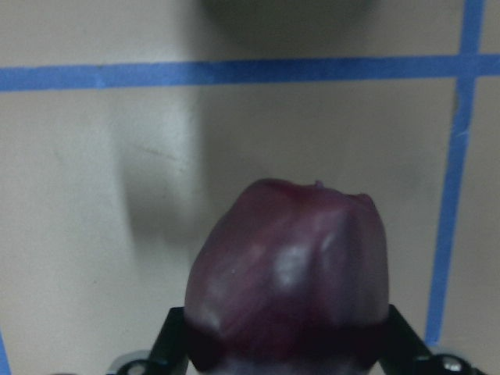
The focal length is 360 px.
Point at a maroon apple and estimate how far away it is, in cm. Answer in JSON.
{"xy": [287, 292], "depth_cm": 11.9}
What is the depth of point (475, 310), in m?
0.207
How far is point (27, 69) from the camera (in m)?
0.149
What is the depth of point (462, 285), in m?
0.201
